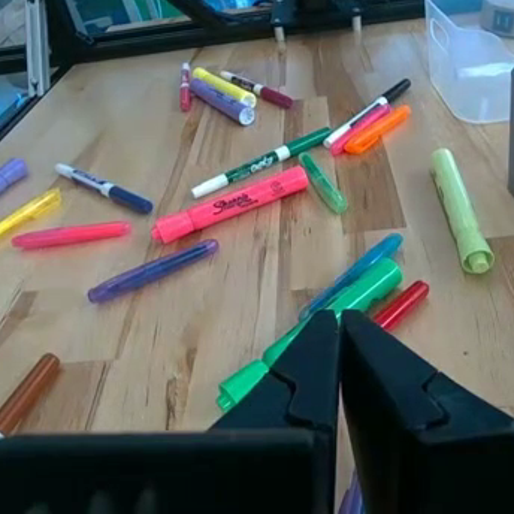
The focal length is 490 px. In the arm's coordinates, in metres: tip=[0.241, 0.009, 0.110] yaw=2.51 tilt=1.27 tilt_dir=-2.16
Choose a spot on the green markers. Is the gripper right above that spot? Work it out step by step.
Green markers: at (371, 287)
Where the gripper would land: below the picture
Error right in the picture ~ 0.015 m
Error up in the picture ~ 0.123 m
Picture right, in the arm's axes = (cos(yaw), sin(yaw)) = (cos(2.51), sin(2.51)) = (-0.807, 0.590)
Picture up, in the arm's axes = (-sin(yaw), cos(yaw)) = (-0.590, -0.807)
Move = error right * picture right + error up * picture up = 0.015 * (-0.807, 0.590) + 0.123 * (-0.590, -0.807) = (-0.085, -0.090) m
Goal = tip + move = (0.241, 0.009) + (-0.085, -0.090) = (0.156, -0.081) m
Length of the move = sqrt((-0.085)**2 + (-0.090)**2) = 0.124 m
Lined up (within 0.02 m)? 0.124 >= 0.02, so no
